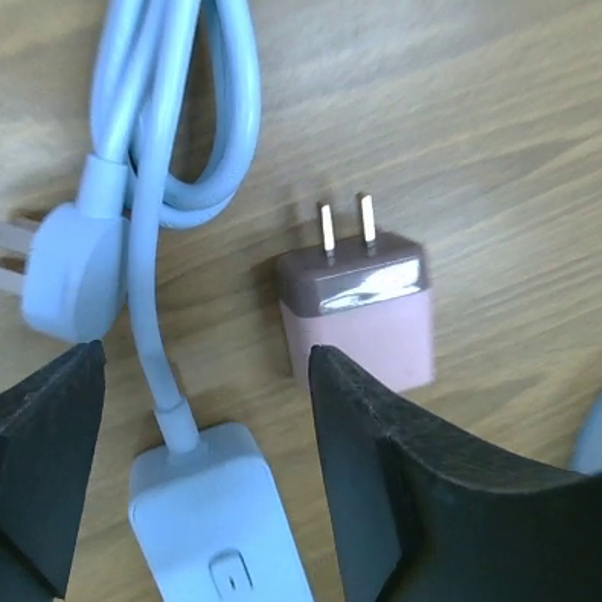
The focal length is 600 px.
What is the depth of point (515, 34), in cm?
18.5
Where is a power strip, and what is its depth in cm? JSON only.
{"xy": [223, 541], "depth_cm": 17.9}
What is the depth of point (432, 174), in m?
0.192
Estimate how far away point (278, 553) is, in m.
0.185
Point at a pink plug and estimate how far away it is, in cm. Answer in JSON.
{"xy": [360, 316], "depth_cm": 16.9}
